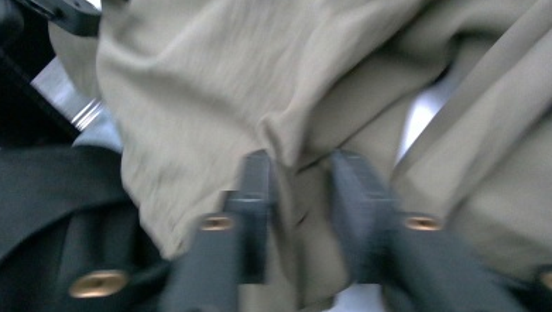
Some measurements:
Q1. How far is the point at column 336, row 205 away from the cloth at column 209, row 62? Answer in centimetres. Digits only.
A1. 10

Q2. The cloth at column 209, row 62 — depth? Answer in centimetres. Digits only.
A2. 15

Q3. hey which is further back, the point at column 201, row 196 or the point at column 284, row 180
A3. point at column 201, row 196

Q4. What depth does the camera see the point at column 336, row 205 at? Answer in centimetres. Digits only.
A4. 9

